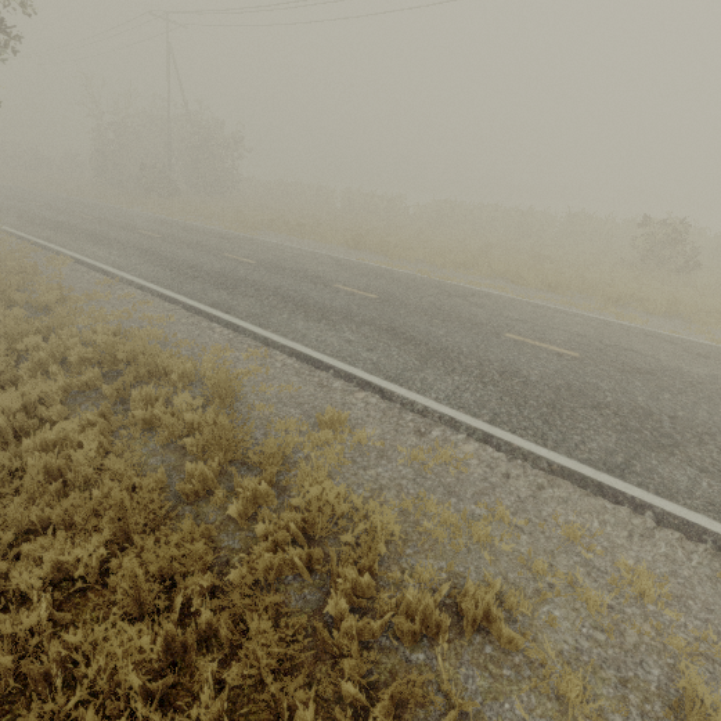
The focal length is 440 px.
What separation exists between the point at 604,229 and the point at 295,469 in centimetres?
2307

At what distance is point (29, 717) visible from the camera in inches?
117

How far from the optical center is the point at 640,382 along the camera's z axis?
26.6 feet

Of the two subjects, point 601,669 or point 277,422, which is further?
point 277,422

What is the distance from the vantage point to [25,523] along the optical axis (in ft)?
15.1

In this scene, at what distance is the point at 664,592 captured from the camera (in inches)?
178

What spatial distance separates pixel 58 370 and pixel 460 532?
6.94 metres

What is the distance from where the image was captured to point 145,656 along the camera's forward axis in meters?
3.43

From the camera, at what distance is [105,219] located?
2022 centimetres

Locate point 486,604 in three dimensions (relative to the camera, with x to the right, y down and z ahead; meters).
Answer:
(1.03, 2.00, 3.87)

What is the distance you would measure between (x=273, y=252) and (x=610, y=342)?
11239 mm

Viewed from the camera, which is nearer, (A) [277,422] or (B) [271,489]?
(B) [271,489]

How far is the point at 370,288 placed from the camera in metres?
12.4

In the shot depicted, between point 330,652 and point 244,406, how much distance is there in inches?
152

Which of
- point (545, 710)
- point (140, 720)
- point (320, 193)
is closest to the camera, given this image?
point (140, 720)

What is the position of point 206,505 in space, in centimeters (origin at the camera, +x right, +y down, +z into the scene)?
(-175, 163, 506)

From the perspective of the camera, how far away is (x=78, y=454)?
5366 millimetres

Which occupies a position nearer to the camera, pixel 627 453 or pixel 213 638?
pixel 213 638

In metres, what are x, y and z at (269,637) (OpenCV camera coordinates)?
(-0.71, 2.10, 3.51)

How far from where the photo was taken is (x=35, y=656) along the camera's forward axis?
3.49 meters

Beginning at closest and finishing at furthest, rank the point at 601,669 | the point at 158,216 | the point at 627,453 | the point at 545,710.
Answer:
1. the point at 545,710
2. the point at 601,669
3. the point at 627,453
4. the point at 158,216
